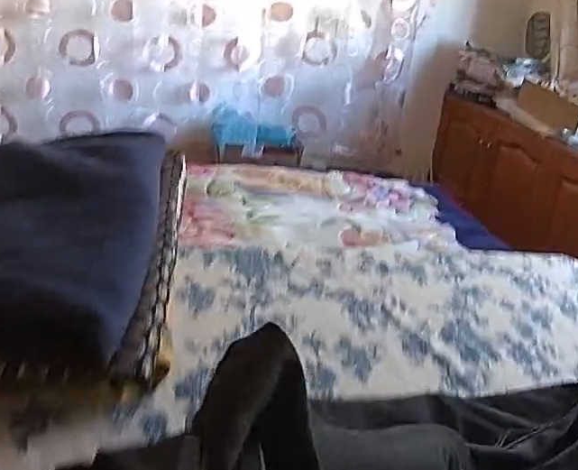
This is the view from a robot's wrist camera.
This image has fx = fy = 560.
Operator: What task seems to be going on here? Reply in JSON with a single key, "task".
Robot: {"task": "folding and stacking clothes on a bed"}
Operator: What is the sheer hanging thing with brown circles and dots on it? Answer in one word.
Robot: Curtain
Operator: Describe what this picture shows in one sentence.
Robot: A bed with floral covers holds a stack of folded fabric on the left and dark clothing in front, with a circle-patterned curtain behind and a cluttered wooden cabinet to the right.
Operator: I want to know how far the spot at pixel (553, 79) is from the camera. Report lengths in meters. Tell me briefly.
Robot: Looks like 2.04 m.
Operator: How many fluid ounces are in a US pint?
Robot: There are 16 US fluid ounces in a US pint.
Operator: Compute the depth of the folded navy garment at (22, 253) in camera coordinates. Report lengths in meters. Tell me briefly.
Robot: Looks like 0.28 m.
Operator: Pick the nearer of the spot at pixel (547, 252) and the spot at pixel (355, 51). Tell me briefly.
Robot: Looks like the spot at pixel (547, 252).
